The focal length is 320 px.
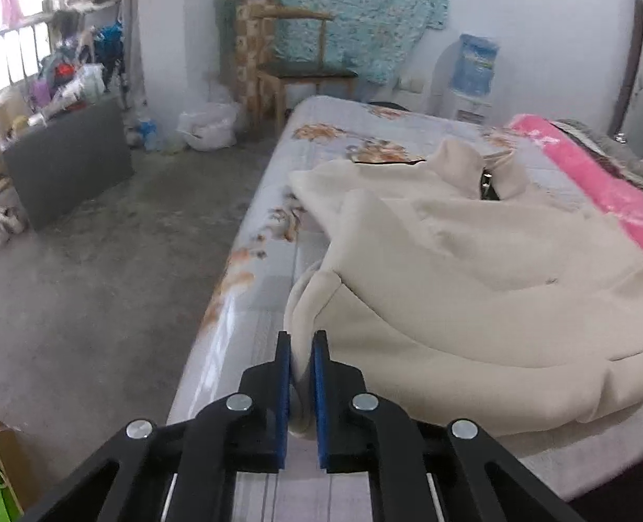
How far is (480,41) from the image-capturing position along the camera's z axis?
4.543 feet

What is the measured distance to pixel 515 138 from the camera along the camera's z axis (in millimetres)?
665

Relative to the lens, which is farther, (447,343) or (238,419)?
(447,343)

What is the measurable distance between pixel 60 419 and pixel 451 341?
84.8 centimetres

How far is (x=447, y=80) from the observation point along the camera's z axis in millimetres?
1725

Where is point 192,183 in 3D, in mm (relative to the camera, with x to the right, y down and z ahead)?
(-537, -329, 1252)

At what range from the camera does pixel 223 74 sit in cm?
170.0

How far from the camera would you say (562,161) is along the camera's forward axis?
1.961 feet

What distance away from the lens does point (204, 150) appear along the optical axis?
1.46 meters

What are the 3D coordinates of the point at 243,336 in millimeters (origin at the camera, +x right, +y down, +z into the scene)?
(-54, 52, 215)

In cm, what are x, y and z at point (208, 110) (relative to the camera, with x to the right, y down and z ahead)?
(-56.8, -77.7, 144.8)

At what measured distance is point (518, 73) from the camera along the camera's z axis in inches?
62.72

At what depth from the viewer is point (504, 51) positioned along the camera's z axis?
4.976ft

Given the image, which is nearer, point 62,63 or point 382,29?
point 62,63

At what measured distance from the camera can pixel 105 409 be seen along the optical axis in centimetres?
56.6

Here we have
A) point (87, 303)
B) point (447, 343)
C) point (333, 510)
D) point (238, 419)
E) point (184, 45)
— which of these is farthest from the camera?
point (184, 45)

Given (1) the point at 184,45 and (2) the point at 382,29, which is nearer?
(1) the point at 184,45

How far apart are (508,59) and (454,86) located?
49.6 centimetres

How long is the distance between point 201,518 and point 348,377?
0.06 m

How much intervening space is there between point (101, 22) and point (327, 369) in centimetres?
232.7

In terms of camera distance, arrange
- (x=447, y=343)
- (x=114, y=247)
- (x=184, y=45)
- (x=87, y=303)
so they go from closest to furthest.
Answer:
(x=447, y=343) < (x=87, y=303) < (x=114, y=247) < (x=184, y=45)

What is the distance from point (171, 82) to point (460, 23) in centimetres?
174.6

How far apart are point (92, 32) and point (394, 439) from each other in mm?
2087
